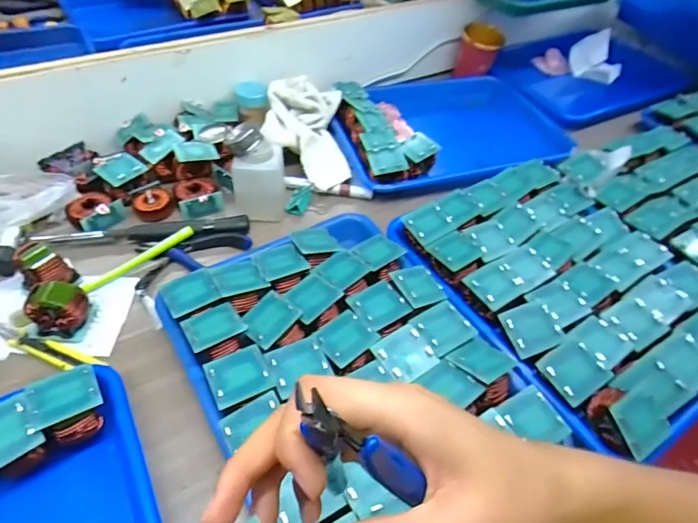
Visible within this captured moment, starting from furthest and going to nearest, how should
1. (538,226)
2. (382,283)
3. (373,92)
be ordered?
(373,92) → (538,226) → (382,283)

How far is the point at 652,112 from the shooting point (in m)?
0.804

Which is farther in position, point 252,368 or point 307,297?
point 307,297

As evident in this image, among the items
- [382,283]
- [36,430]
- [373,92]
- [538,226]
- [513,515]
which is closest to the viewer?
[513,515]

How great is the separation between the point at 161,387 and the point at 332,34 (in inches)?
21.92

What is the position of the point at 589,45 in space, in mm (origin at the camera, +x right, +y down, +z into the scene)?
(489, -440, 931)

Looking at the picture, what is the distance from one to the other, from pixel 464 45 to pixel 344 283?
599mm

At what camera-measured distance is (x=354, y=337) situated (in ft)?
1.320

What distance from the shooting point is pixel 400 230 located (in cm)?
52.8

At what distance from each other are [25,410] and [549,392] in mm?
418

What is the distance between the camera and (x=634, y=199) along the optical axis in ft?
1.893

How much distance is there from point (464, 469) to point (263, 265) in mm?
335

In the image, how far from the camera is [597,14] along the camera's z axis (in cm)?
100.0

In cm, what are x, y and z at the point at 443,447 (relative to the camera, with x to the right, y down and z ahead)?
(3.2, 6.4, 15.7)

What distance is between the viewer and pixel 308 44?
2.239 feet

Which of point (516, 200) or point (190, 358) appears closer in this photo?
point (190, 358)

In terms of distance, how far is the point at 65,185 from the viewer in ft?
1.710

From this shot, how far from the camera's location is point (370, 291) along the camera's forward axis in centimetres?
44.0

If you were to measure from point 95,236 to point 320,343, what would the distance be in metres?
0.303

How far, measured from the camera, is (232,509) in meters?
0.164

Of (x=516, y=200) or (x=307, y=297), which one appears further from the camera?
(x=516, y=200)

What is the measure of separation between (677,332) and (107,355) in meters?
0.535

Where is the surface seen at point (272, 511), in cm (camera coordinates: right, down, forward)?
(-2.9, 9.6, 17.6)
